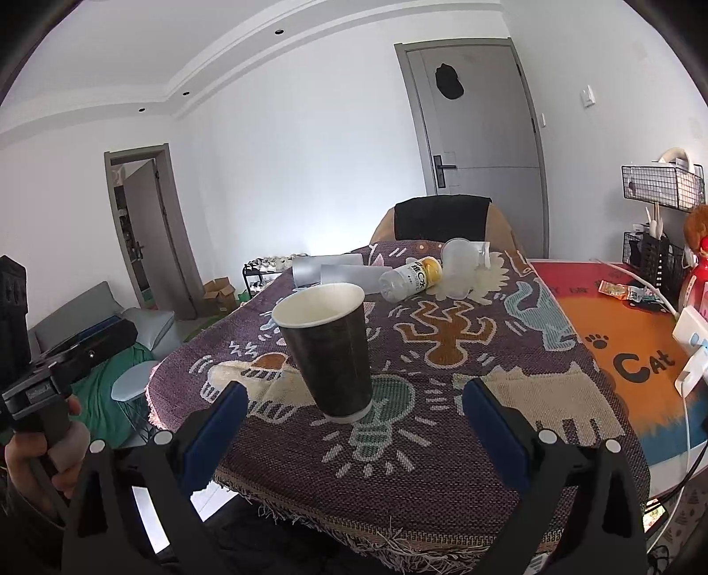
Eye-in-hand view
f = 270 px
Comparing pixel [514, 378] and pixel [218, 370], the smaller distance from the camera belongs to pixel [514, 378].
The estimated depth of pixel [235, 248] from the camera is 2.55 metres.
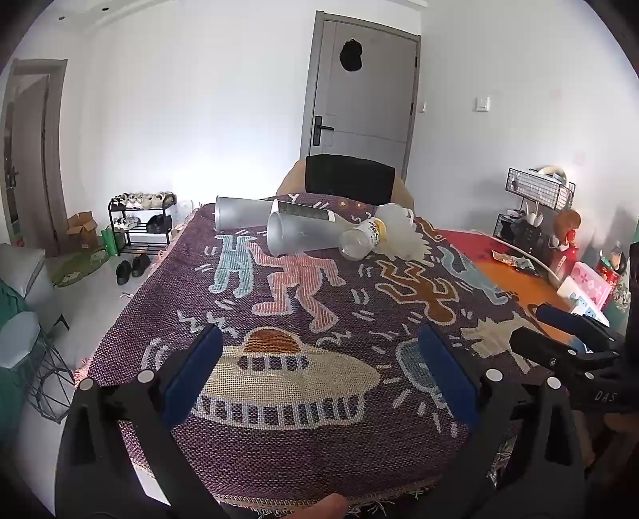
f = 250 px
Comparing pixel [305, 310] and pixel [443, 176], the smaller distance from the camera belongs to pixel [305, 310].
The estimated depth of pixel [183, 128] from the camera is 1.52 metres.
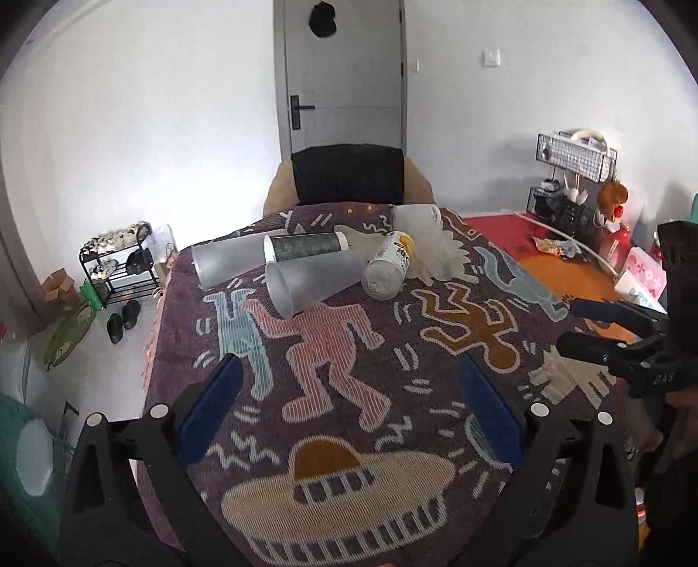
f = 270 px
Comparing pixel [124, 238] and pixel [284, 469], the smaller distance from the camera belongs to pixel [284, 469].
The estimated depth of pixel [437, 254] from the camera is 0.46 metres.
